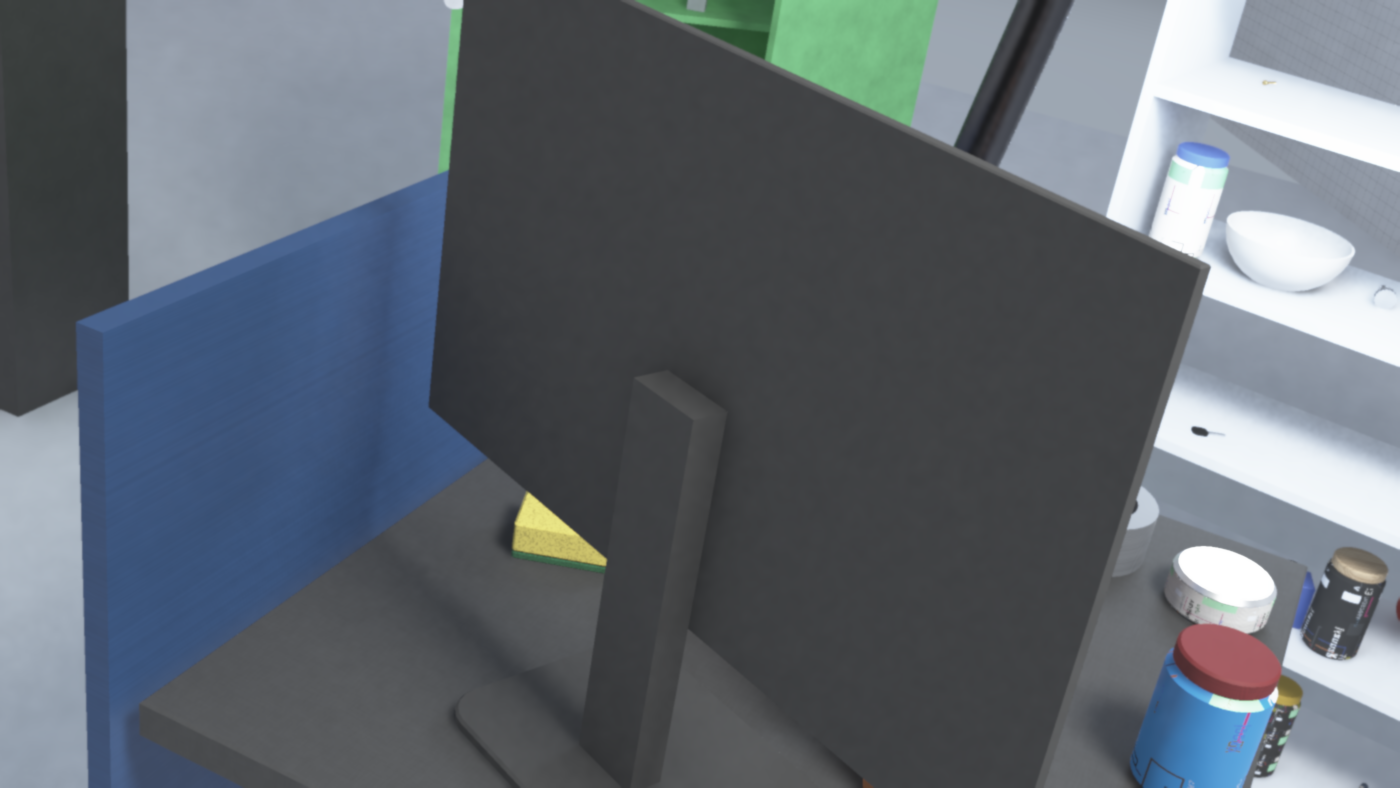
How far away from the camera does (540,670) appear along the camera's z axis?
1099 mm

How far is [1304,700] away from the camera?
260.6 cm

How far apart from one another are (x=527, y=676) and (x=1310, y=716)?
1.843 m

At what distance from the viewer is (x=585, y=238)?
97.3 centimetres

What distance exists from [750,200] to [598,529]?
0.271 meters

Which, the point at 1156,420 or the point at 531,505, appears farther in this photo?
the point at 531,505

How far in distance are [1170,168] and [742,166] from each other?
59.35 inches

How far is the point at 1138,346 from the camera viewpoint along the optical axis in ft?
2.223

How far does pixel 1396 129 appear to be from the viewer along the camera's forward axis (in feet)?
6.869

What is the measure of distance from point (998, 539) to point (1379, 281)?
1.744 m

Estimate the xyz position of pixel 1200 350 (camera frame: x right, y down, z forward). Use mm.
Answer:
(1224, -106, 3885)

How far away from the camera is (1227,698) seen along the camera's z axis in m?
1.040

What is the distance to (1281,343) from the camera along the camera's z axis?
401.0cm

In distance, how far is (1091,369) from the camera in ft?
2.292

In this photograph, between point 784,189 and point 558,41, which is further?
point 558,41

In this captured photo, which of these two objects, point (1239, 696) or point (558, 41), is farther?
point (1239, 696)

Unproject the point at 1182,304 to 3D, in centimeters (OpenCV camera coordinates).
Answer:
(19.9, -3.7, 65.7)
